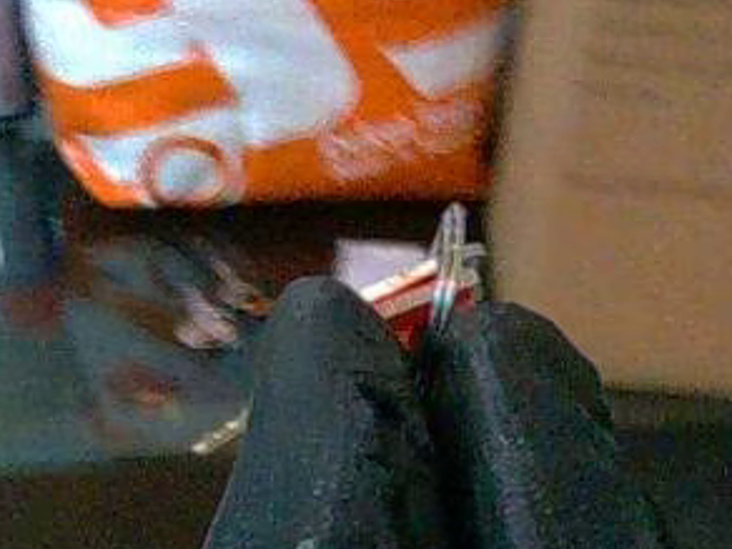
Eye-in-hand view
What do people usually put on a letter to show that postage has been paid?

A postage stamp

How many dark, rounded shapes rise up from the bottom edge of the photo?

Two

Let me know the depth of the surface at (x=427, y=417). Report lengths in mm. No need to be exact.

82

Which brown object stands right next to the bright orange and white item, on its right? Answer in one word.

Box

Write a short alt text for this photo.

A blurry view past two dark rounded shapes toward a cluttered dark surface, with an orange and white printed item and brown cardboard behind.

